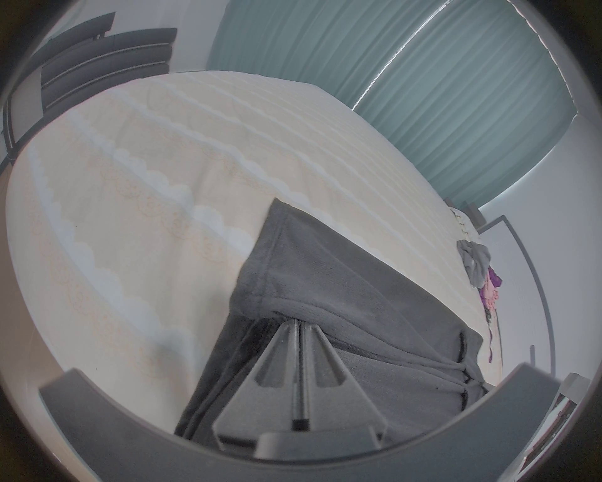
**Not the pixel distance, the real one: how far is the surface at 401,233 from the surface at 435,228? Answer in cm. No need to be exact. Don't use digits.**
thirty centimetres

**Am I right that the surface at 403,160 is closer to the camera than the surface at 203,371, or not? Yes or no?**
no

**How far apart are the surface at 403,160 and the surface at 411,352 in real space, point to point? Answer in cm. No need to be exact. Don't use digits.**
one hundred two centimetres

